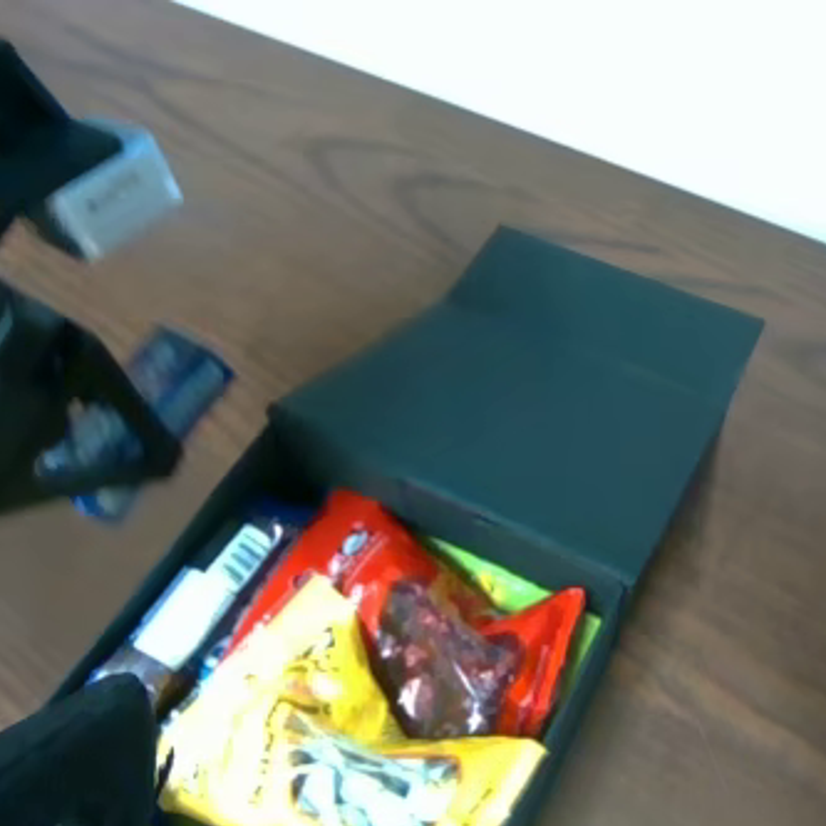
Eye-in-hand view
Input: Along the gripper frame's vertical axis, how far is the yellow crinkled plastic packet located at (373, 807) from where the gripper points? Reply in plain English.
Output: It's 18.8 centimeters down in the gripper's frame.
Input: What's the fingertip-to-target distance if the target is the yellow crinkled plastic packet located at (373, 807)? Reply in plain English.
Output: 25.0 centimeters in a straight line.
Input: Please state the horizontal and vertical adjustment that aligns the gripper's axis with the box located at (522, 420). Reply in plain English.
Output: Move 0.9 centimeters left and 10.5 centimeters down.
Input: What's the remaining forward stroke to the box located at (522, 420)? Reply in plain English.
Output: Around 34.3 centimeters forward.
